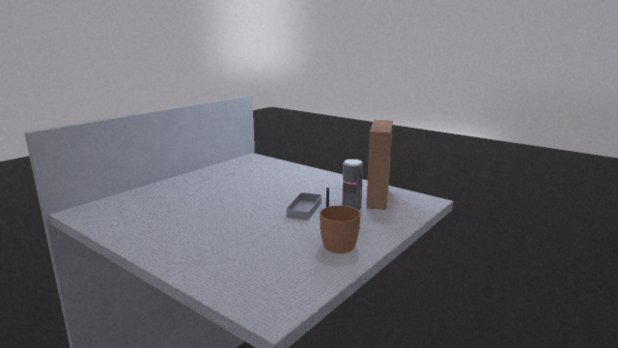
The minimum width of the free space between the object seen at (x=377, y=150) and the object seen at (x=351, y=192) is 0.013 meters.
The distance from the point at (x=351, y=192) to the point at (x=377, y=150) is 0.131 meters.
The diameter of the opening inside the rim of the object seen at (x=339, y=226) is 0.086 meters.
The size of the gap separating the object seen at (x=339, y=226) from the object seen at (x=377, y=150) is 0.189 meters.
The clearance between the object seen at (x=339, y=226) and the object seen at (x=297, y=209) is 0.116 meters.
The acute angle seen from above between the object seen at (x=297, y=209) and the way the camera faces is 17 deg.
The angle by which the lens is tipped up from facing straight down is 71 deg.
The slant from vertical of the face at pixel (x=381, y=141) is 0 deg.
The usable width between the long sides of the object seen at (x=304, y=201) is 0.060 meters.
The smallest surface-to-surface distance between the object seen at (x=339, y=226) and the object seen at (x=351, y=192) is 0.148 meters.
